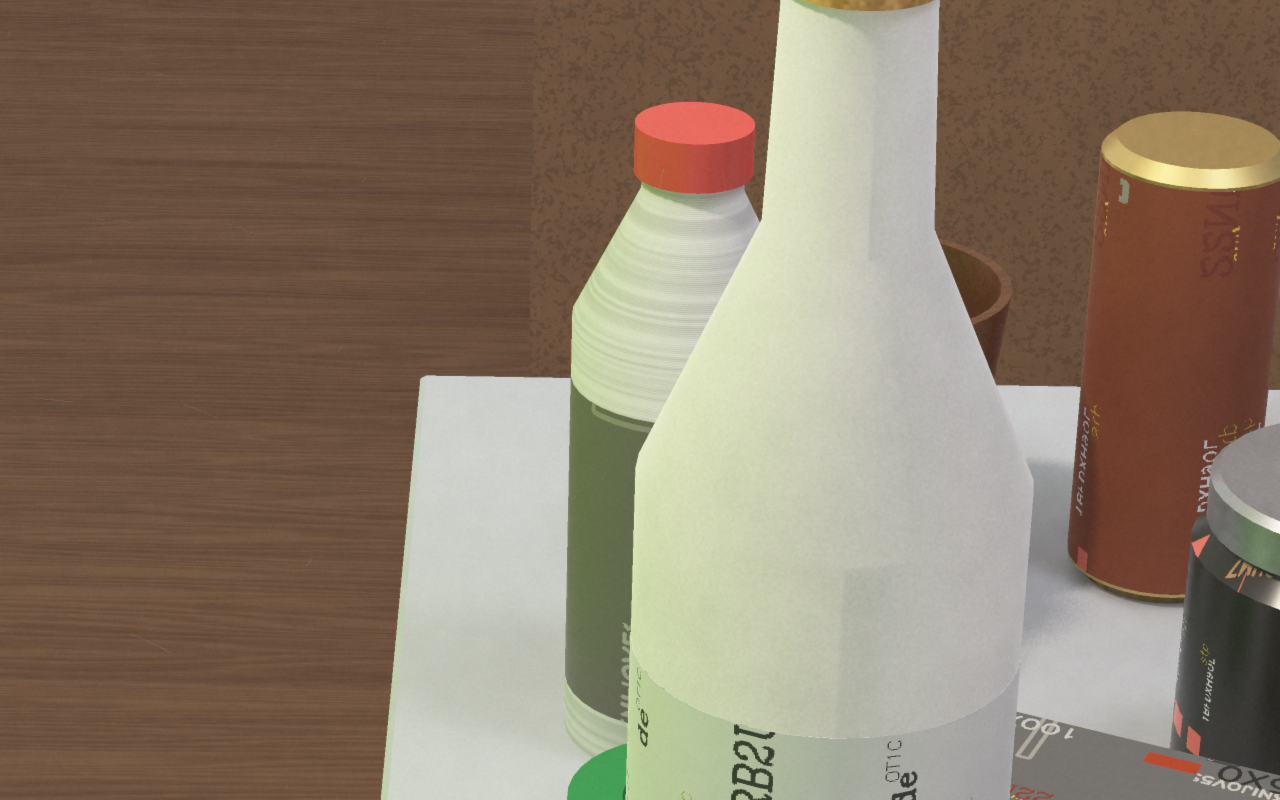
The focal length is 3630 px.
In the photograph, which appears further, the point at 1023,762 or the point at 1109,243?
the point at 1109,243

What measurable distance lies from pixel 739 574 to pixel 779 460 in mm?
23

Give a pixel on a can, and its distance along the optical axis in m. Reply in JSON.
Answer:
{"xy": [1171, 338], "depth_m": 1.006}

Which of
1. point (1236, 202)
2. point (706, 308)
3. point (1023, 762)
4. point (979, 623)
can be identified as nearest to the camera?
point (979, 623)

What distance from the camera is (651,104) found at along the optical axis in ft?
8.15

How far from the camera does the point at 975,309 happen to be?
1027mm

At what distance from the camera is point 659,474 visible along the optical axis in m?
0.68

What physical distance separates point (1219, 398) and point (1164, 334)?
2.6 cm

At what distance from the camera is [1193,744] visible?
2.986 ft

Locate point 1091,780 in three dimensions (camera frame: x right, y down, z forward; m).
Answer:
(0.101, 0.085, 0.808)

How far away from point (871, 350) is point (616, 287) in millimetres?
255

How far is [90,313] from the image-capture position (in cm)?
291.2

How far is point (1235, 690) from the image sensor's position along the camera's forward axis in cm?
89.1

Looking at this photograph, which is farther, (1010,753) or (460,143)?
(460,143)

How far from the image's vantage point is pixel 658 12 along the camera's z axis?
2.46 meters

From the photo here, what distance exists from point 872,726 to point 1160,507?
1.217ft

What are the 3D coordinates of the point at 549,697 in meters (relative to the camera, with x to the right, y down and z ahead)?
(-0.025, 0.081, 0.986)

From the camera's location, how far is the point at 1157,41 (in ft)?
8.11
